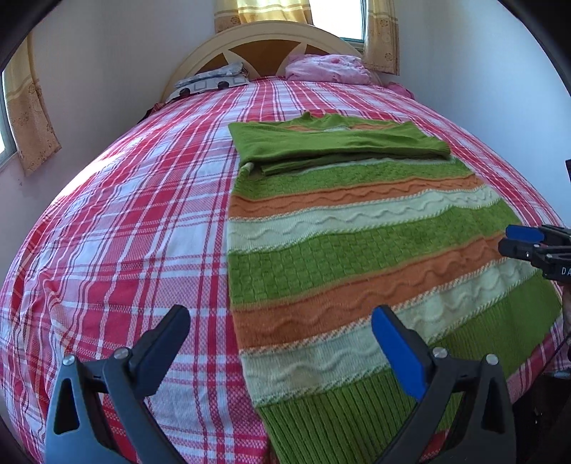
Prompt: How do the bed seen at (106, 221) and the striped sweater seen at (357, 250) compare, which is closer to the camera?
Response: the striped sweater

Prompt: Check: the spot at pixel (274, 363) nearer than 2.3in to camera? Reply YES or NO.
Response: NO

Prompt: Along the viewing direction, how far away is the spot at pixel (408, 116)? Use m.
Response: about 0.483m

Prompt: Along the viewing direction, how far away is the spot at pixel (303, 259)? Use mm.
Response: about 169mm

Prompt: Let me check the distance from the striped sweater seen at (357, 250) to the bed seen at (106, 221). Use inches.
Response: about 12.7in

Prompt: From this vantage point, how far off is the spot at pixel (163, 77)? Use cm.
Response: about 123.5cm

